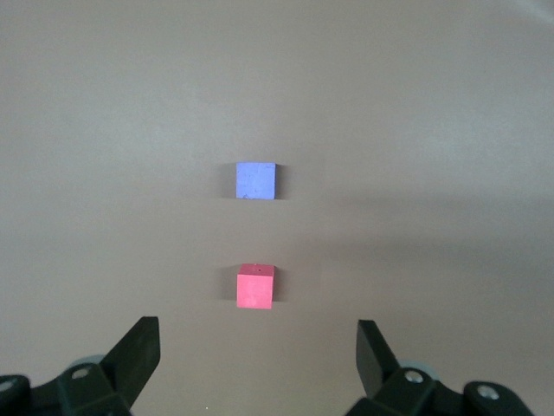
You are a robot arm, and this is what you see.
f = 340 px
how far sideways is the block at [254, 277] from the tool tip
Use cm. No need to be exact.

left 3 centimeters

